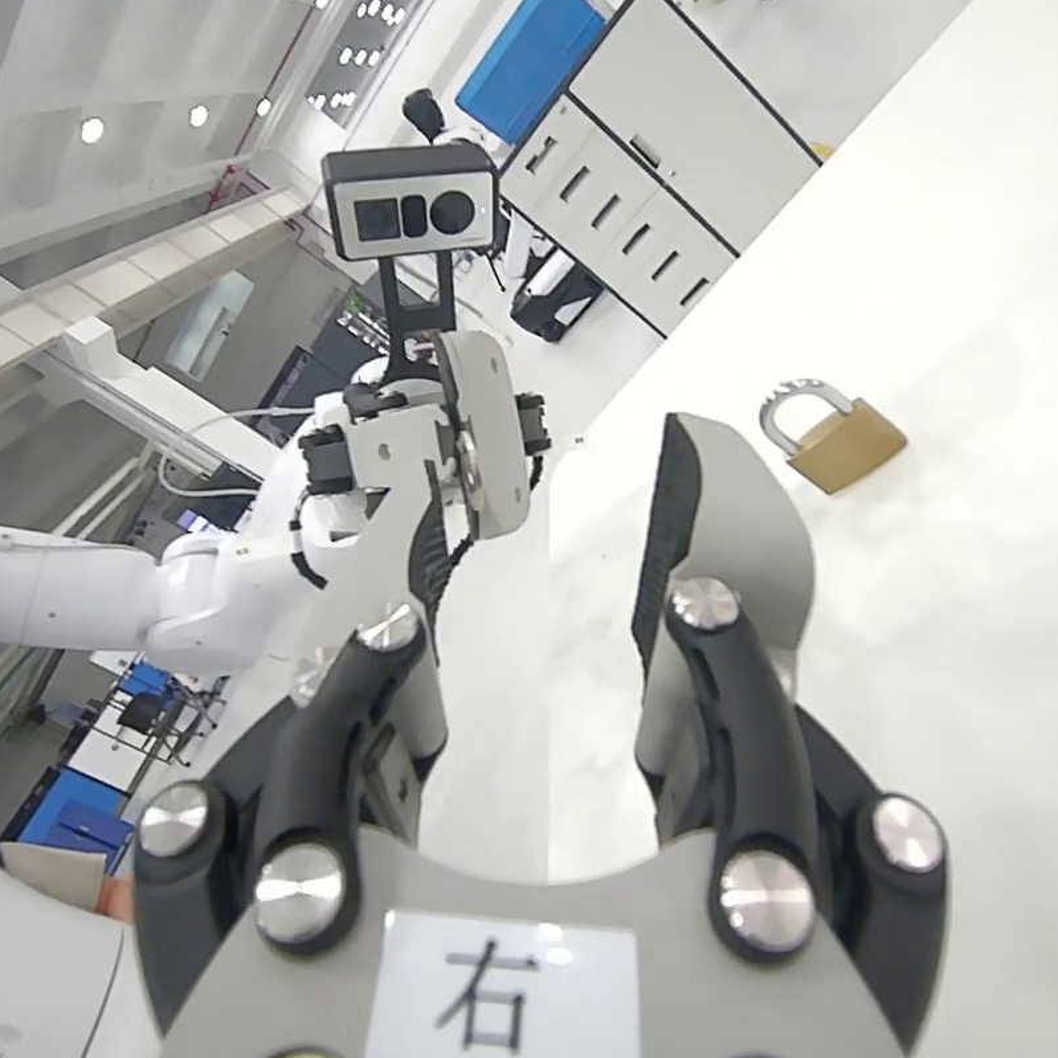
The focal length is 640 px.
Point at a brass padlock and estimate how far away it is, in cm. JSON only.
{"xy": [856, 440], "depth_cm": 28.9}
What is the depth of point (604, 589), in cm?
44.7
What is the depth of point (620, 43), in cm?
179.1
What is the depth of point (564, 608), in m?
0.49
